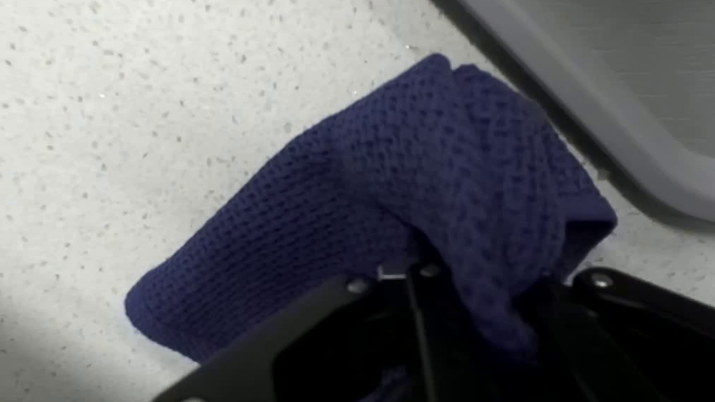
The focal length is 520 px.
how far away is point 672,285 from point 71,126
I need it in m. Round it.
They're about 0.26 meters apart.
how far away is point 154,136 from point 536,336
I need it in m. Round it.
They're about 0.17 meters apart.
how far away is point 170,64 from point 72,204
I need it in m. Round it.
They're about 0.08 meters apart.
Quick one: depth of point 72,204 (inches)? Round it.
About 9 inches.
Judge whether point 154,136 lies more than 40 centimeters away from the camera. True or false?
false
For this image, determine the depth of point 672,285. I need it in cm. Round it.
Roughly 22 centimeters.
